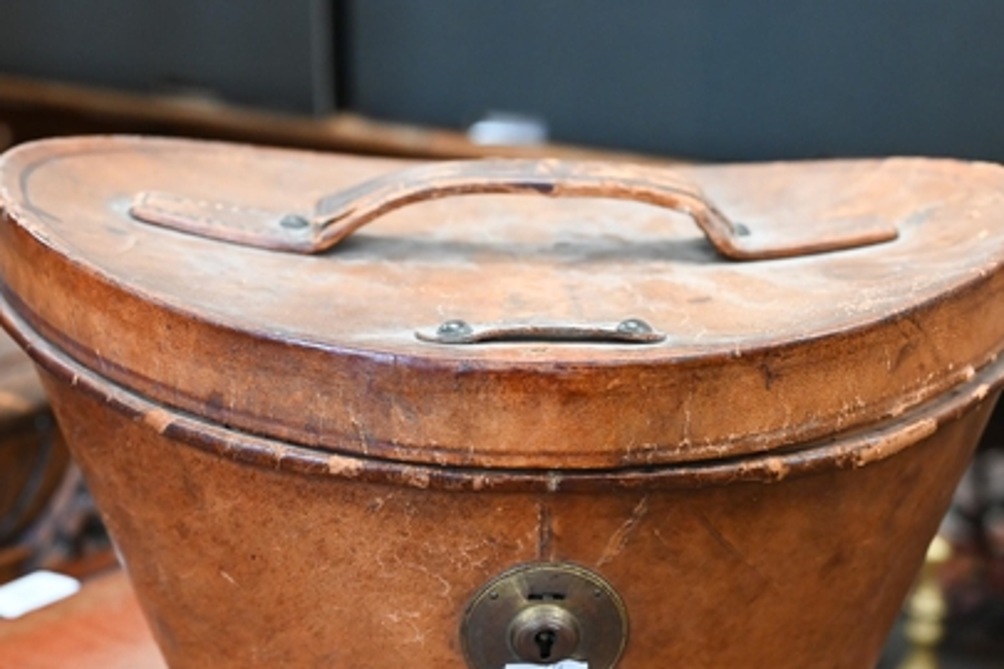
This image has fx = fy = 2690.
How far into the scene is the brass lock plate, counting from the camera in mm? 804 mm
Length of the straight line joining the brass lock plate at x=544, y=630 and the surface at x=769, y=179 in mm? 256 mm
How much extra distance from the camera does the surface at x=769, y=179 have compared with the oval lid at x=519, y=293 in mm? 140 mm
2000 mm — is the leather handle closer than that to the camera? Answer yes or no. Yes
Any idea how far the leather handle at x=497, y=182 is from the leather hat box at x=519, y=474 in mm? 122 mm
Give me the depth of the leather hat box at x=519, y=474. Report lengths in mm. 776 mm
